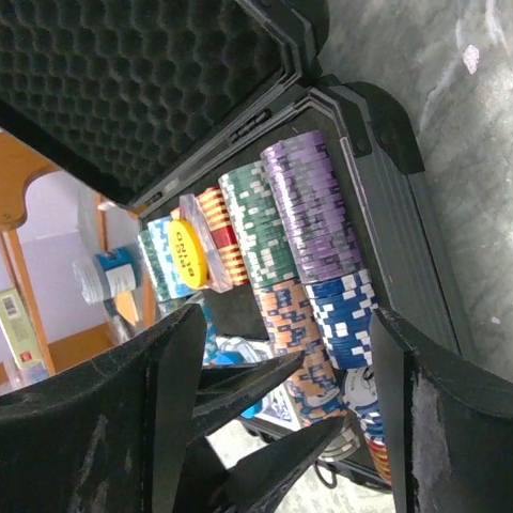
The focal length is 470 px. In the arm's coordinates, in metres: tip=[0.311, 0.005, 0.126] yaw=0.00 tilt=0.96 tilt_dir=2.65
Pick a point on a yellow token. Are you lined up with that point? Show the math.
Yellow token: at (188, 257)
Where the gripper would land if it went straight down: (494, 222)
Error right in the image ≈ -0.171 m
Error up in the image ≈ -0.063 m
Image right, in the arm's axes = (cos(yaw), sin(yaw)) = (cos(0.00), sin(0.00)) = (1.000, 0.000)
Image up, in the arm's axes = (-sin(yaw), cos(yaw)) = (0.000, 1.000)
Move = error right · image right + error up · image up = -0.171 · (1.000, 0.000) + (-0.063) · (0.000, 1.000) = (-0.171, -0.063) m
Goal = tip + move = (0.311, 0.005) + (-0.171, -0.063) = (0.140, -0.058) m
Distance to move = √((-0.171)² + (-0.063)²) = 0.182 m
Lined up (within 0.02 m)? 0.182 ≥ 0.02, so no
